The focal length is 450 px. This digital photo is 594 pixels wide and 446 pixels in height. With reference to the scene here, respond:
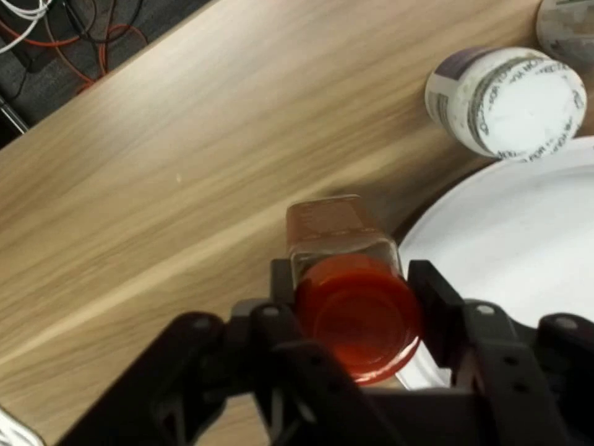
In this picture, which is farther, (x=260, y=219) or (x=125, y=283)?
(x=125, y=283)

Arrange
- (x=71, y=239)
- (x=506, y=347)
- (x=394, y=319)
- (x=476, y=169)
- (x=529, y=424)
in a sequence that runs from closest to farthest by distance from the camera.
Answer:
(x=529, y=424), (x=506, y=347), (x=394, y=319), (x=476, y=169), (x=71, y=239)

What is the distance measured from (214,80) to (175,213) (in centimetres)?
8.9

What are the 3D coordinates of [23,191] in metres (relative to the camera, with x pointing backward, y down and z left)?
(-0.295, -0.021, 0.184)

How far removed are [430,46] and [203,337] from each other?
0.686ft

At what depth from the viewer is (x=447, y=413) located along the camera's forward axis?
0.092 meters

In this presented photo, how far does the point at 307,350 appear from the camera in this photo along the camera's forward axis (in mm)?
100

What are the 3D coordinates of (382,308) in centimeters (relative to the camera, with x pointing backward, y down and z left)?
(-14.8, 2.8, -2.7)

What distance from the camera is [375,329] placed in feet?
0.493

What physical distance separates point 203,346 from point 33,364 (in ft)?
1.048

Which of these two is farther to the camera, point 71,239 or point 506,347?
point 71,239

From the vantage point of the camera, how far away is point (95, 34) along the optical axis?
126.0 centimetres

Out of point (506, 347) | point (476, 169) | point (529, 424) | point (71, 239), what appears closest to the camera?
point (529, 424)

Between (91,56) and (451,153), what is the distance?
4.267 feet

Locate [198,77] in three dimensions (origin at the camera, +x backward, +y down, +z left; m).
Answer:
(-0.262, -0.085, 0.057)

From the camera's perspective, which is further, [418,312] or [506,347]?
[418,312]

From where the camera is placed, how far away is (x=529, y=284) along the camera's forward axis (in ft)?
0.985

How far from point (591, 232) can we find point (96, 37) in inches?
52.83

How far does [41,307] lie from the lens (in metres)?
0.329

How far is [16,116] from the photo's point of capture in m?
1.282

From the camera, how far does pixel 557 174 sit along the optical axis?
25.6 cm

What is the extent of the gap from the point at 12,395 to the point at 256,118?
31.2cm

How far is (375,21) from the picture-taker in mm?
247
